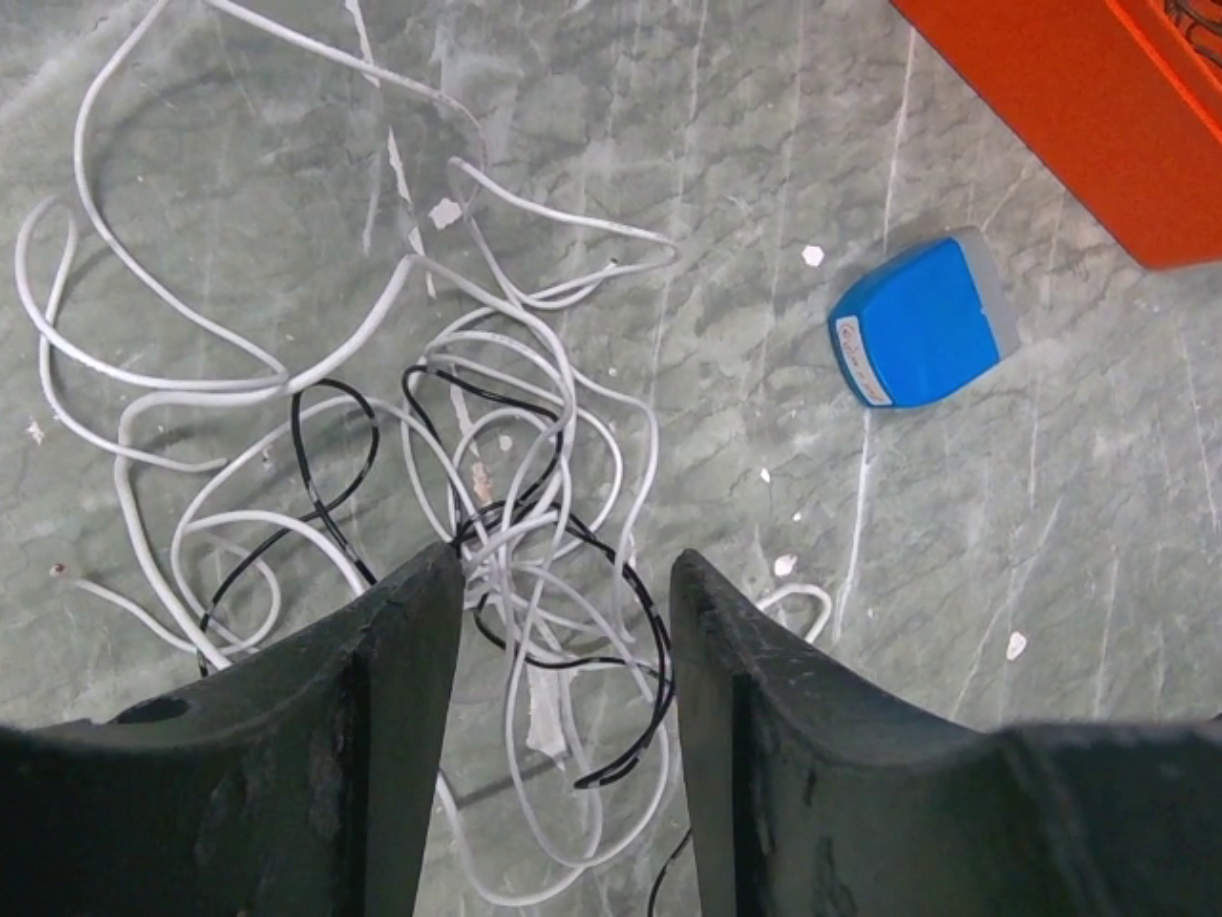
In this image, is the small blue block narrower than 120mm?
Yep.
